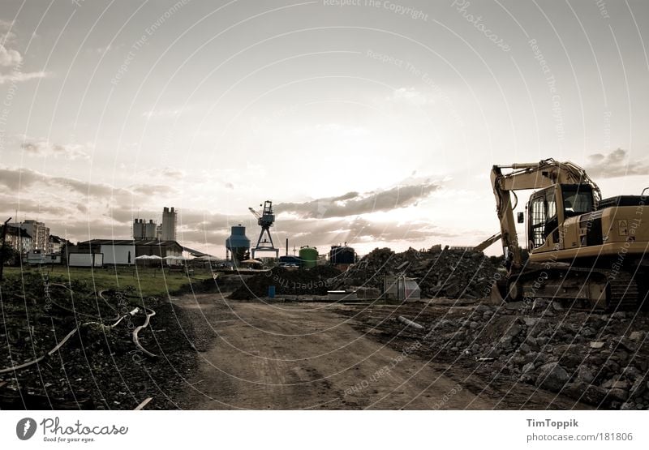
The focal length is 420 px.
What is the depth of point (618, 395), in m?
7.309
